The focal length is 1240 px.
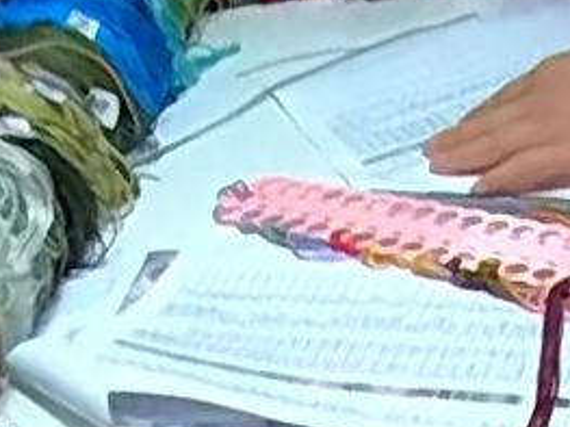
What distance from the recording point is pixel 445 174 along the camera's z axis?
70.8 cm

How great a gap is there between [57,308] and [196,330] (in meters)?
0.094

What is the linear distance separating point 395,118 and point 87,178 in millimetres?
193

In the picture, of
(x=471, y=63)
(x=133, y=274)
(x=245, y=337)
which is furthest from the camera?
(x=471, y=63)

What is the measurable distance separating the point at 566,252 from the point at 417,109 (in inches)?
7.44

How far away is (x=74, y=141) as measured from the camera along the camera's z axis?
2.326 feet

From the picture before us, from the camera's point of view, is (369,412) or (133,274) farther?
(133,274)

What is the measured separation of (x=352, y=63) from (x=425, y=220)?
0.214 metres

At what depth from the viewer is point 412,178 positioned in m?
0.714

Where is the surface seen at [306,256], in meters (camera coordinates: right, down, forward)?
(0.012, 0.023, 0.662)

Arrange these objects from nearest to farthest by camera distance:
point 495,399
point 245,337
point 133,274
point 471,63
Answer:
point 495,399, point 245,337, point 133,274, point 471,63

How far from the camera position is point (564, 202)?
0.642 metres

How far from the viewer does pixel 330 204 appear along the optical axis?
69.5 cm

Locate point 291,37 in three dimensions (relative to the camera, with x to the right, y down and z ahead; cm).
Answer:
(0.5, -12.6, 89.6)

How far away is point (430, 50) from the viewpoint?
32.47 inches

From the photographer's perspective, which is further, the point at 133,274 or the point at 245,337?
the point at 133,274

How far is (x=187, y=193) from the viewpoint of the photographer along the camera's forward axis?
29.27 inches

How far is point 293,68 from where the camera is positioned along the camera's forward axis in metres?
0.859

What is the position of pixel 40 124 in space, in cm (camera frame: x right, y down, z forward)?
(-13.0, -4.8, 68.4)

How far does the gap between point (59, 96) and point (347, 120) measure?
7.05 inches

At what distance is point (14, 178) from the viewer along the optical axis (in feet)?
2.090

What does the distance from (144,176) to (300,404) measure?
0.861 ft
